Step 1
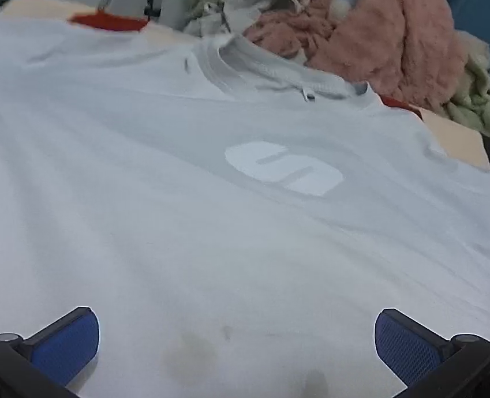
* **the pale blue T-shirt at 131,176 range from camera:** 11.0 in
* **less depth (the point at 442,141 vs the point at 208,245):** the point at 208,245
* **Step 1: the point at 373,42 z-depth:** 39.0 in
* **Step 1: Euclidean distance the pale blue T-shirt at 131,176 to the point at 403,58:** 39.3 in
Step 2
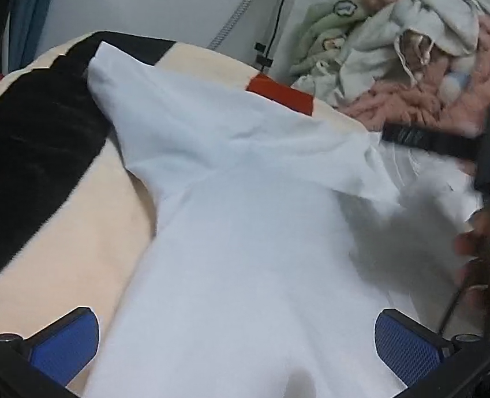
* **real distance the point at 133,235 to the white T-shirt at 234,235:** 2.7 in
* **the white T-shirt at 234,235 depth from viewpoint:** 11.4 in
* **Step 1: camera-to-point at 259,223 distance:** 10.8 in
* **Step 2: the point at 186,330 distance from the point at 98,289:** 2.0 in
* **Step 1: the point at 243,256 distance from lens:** 9.8 in
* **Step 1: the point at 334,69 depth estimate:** 40.0 in
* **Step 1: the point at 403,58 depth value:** 41.7 in
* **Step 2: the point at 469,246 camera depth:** 10.5 in
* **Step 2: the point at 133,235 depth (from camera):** 10.3 in
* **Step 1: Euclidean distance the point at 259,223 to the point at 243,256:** 1.3 in
